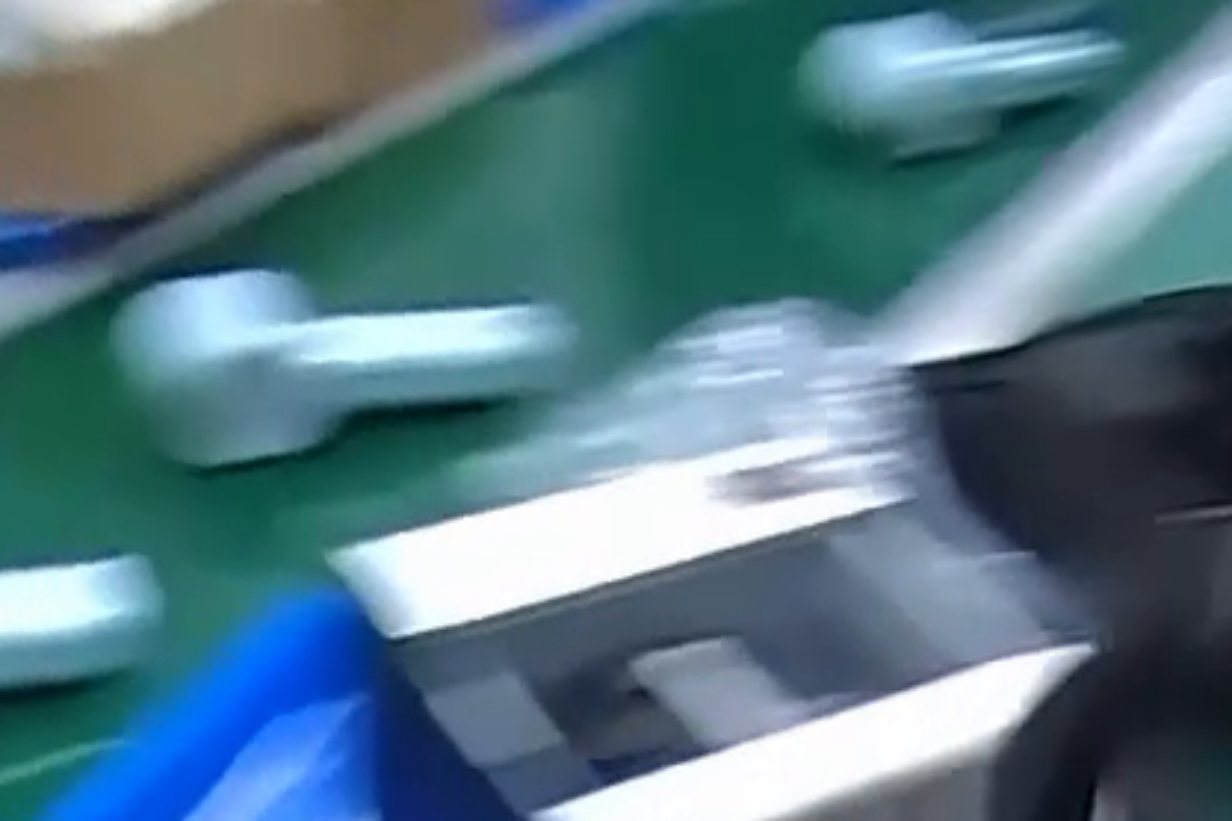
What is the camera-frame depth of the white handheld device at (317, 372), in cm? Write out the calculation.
Edge pixels: (126, 389), (567, 316)
Real size across the line of sight ~ 18.4 cm
Apparent size = sqrt((567 - 126)**2 + (389 - 316)**2) = 447 px
Focal length ~ 1860 px
Distance = focal length * real size / apparent size = 1860 * 18.4 / 447 = 76.6 cm
